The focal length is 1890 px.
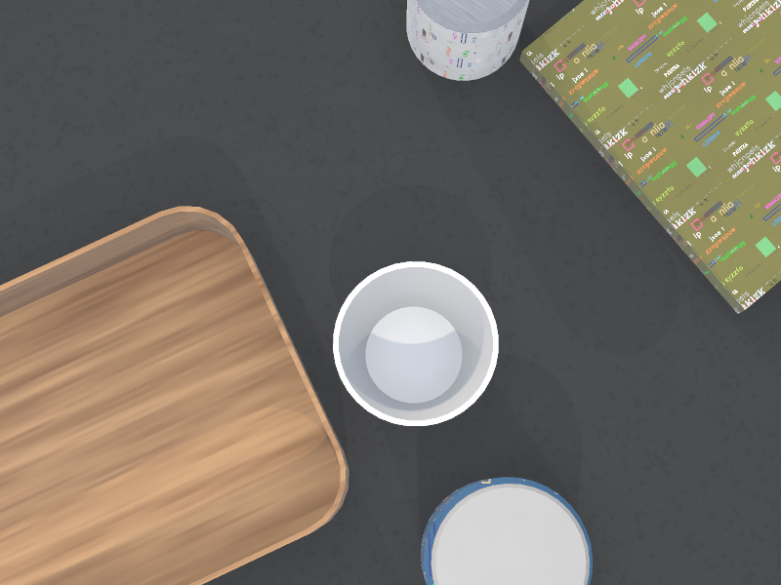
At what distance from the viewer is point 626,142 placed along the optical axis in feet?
3.509

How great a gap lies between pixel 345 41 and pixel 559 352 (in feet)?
0.721

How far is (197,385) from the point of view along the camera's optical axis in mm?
1075

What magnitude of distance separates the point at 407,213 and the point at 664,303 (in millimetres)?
156

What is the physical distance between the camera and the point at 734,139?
107.0 cm

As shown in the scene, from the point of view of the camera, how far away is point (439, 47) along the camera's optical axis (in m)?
1.027

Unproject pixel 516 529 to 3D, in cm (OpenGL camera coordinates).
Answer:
(6.3, -11.8, -93.8)

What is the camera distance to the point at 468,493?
0.957m

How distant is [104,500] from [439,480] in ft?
0.624

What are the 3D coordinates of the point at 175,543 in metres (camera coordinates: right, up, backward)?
(-0.122, -0.142, -1.065)

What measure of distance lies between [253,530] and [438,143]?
0.247 metres

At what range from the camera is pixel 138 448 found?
3.514 ft

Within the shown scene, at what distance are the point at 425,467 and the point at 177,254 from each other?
18.7cm

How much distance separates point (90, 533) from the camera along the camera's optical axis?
106.6cm

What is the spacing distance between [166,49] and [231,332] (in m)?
0.171

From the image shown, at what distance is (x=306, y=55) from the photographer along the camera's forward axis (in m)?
1.098

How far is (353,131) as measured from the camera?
1.094 metres

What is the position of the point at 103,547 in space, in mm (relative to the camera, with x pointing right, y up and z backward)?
(-162, -144, -1065)
